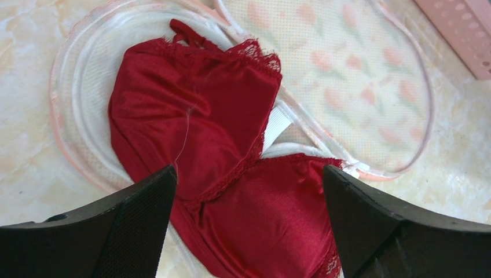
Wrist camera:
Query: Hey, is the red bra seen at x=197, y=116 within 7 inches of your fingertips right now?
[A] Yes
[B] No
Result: [A] Yes
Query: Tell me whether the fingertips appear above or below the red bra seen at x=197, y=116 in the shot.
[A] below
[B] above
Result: [A] below
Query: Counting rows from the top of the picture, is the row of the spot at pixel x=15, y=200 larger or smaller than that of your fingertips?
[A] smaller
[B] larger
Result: [B] larger
